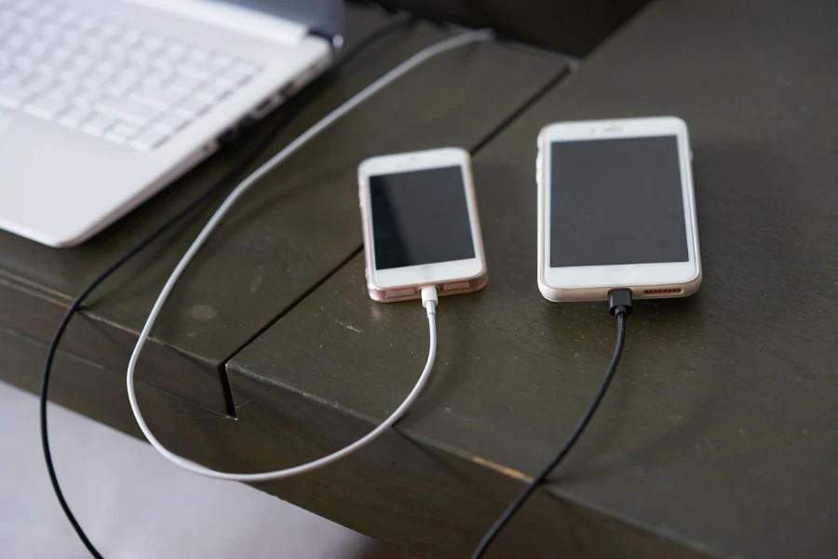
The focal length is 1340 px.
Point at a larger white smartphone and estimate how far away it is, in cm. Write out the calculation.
Position in the image: (615, 210)
Opposite edges: (612, 120), (619, 286)
Apparent size = sqrt((619 - 612)**2 + (286 - 120)**2) = 166 px
True size ~ 9.2 cm
Distance = focal length * true size / apparent size = 1340 * 9.2 / 166 = 74.3 cm
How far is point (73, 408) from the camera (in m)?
0.842
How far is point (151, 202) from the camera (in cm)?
82.3
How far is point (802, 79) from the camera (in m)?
0.867
